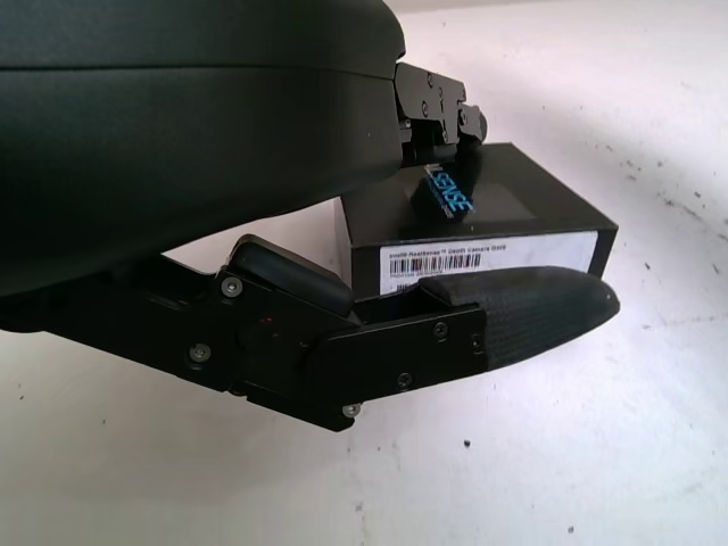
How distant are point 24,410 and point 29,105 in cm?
16.7

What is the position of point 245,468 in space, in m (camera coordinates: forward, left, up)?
(0.156, 0.041, -0.070)

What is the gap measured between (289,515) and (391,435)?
4.5cm

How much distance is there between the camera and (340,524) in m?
0.145

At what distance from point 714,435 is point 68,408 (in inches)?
9.65

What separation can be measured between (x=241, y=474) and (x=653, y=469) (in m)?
0.146

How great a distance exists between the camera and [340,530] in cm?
14.4

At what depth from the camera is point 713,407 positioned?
17.4cm

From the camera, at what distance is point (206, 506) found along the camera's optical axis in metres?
0.147

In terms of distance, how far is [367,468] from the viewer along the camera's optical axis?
0.157 m

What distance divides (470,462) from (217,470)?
0.089 m

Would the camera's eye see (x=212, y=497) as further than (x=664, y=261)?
No

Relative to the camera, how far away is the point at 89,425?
0.163m

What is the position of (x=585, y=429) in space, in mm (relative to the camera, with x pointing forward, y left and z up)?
(167, -84, -61)

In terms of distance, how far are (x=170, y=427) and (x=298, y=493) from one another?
0.055 m

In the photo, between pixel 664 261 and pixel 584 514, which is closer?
pixel 584 514

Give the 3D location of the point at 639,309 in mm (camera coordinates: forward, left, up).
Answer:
(206, -129, -19)

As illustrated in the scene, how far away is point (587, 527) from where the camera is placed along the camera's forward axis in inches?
5.75

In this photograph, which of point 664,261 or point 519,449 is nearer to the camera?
point 519,449

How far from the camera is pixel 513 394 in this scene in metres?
0.177

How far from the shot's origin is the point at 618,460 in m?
0.160
